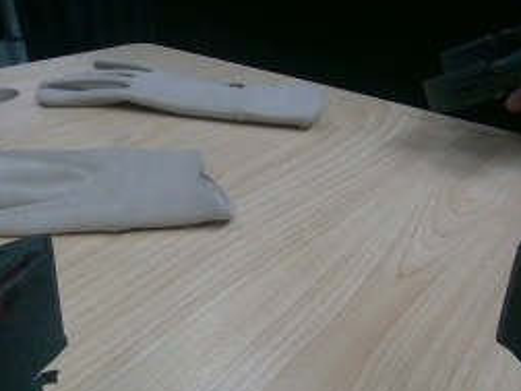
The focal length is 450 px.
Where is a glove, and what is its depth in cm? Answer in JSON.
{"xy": [180, 94], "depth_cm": 37.5}
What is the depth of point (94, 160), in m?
0.27
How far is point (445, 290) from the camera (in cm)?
20.1
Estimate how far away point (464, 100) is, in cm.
29.2
